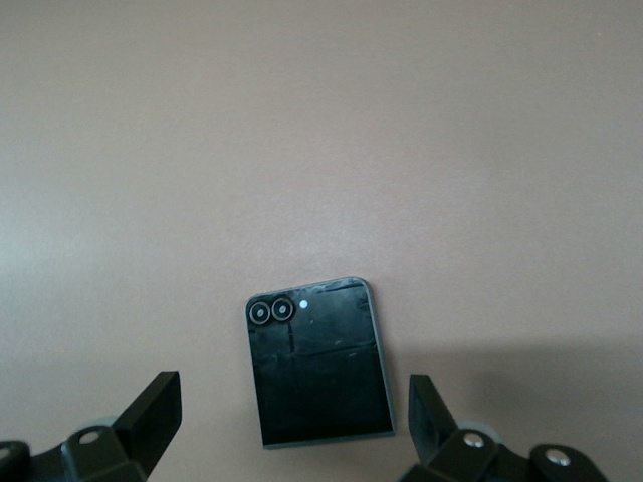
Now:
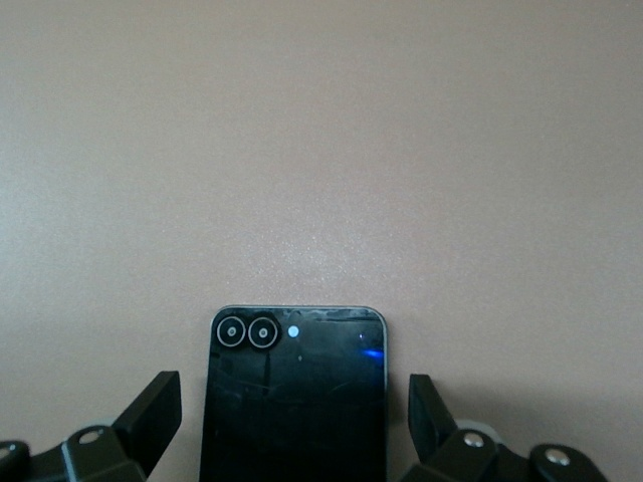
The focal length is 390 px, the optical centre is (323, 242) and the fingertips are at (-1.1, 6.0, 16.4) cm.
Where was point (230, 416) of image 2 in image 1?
[272, 371]
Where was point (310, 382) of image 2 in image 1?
[322, 337]
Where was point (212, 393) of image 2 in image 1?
[256, 359]
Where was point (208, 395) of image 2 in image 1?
[253, 361]
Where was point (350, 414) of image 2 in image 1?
[355, 356]
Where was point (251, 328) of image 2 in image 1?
[274, 308]
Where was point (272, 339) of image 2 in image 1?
[290, 313]
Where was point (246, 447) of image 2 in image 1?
[288, 391]
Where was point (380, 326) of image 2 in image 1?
[363, 289]
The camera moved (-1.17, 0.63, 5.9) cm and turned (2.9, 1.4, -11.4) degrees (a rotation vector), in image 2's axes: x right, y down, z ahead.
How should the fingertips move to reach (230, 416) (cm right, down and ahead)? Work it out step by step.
Same point in image 1: (272, 371)
Lens distortion: small
Without the rotation = (272, 371) rotated by (-2.9, -1.4, 11.4) degrees = (234, 380)
Disparity in y = 380 − 416 = -36 px
Pixels from centre = 380 − 242 = 138 px
Depth = (focal length × move down − pixels from centre × move ahead) / disparity = (390 × 0.63 − 138 × 5.9) / (-36) = (245.7 − 814.2) / (-36) = -568.5 / (-36) = 15.8 cm
Right of the camera = (x − centre x) × depth / focal length = (230 − 323) × 15.8 / 390 = -3.8 cm
Down from the camera = (y − centre y) × depth / focal length = (416 − 242) × 15.8 / 390 = 7.0 cm
From the fingertips = (right, down, depth) − fingertips = (-3.8, 7.0, 15.8) − (-1.1, 6.0, 16.4) = (-2.7, 1.0, -0.6) cm
Between the fingers? maybe
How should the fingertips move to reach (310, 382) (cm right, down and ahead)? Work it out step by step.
Same point in image 1: (322, 337)
Lens distortion: small
Without the rotation = (322, 337) rotated by (-2.9, -1.4, 11.4) degrees = (291, 355)
Disparity in y = 355 − 382 = -27 px
Pixels from centre = 355 − 242 = 113 px
Depth = (focal length × move down − pixels from centre × move ahead) / disparity = (390 × 0.63 − 113 × 5.9) / (-27) = (245.7 − 666.7) / (-27) = -421 / (-27) = 15.6 cm
Right of the camera = (x − centre x) × depth / focal length = (310 − 323) × 15.6 / 390 = -0.5 cm
Down from the camera = (y − centre y) × depth / focal length = (382 − 242) × 15.6 / 390 = 5.6 cm
From the fingertips = (right, down, depth) − fingertips = (-0.5, 5.6, 15.6) − (-1.1, 6.0, 16.4) = (0.6, -0.4, -0.8) cm
Between the fingers? yes
